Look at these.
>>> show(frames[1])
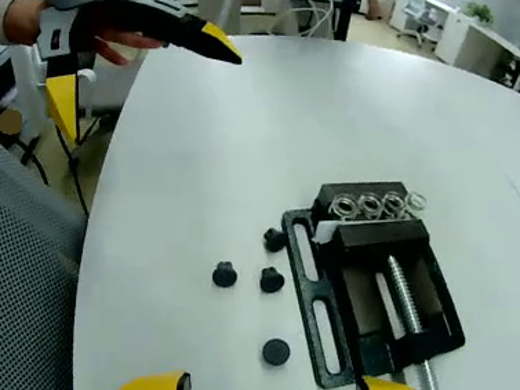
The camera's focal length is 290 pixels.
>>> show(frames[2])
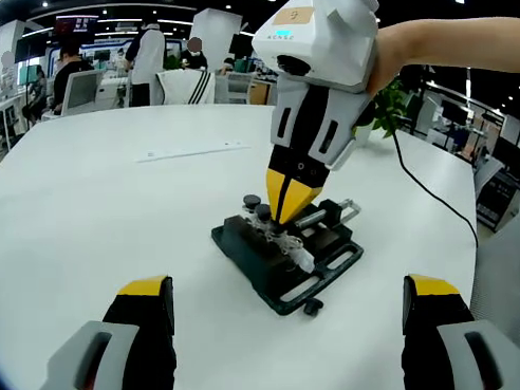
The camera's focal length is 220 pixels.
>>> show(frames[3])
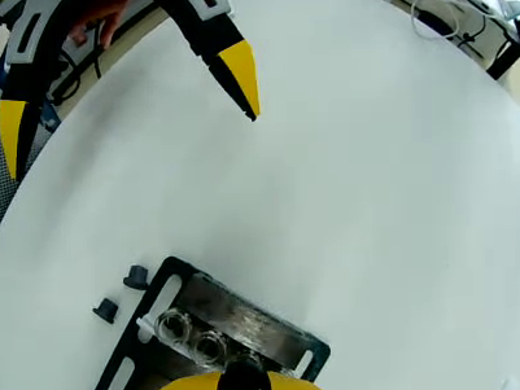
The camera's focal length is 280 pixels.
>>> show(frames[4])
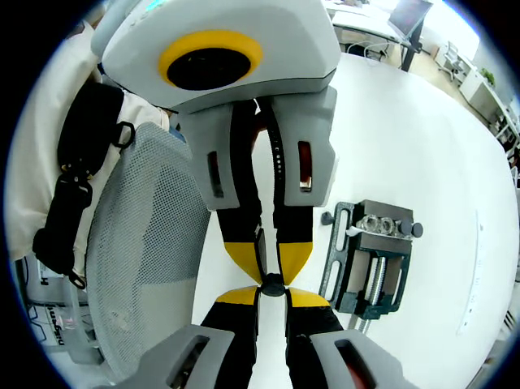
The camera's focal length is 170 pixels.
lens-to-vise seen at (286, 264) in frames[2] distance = 200 mm
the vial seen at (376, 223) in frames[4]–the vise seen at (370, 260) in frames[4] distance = 52 mm
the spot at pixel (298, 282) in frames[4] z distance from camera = 216 mm
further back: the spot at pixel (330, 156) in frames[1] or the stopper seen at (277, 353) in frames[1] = the spot at pixel (330, 156) in frames[1]
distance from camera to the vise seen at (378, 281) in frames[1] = 187 mm
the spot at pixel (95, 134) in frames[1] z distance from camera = 1480 mm
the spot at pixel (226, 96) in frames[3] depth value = 242 mm
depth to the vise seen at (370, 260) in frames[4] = 187 mm
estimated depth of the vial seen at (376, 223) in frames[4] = 172 mm
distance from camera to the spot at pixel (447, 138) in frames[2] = 3655 mm
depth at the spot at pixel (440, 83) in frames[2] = 3934 mm
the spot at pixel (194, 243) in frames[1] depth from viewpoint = 233 mm
